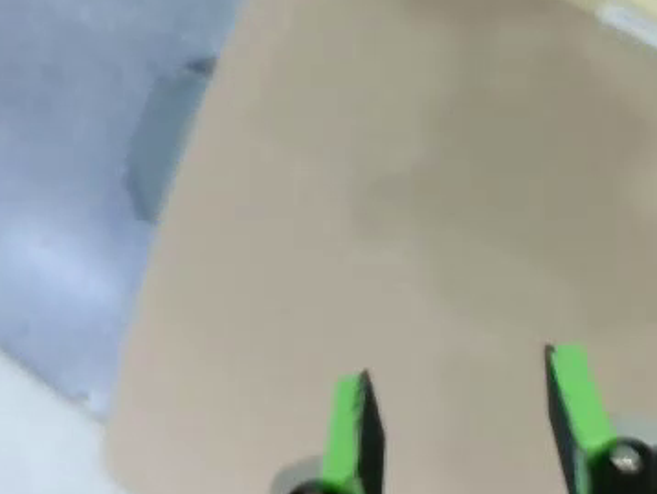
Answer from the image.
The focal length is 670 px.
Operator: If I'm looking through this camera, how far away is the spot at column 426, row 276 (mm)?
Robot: About 406 millimetres
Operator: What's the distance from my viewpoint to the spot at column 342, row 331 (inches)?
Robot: About 17.1 inches
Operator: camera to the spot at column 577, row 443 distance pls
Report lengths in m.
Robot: About 0.107 metres
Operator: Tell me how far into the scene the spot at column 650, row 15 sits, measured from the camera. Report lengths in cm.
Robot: About 23.2 centimetres
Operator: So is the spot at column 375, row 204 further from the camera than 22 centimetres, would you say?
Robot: Yes
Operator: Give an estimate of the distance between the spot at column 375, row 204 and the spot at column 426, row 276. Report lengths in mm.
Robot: About 54 millimetres
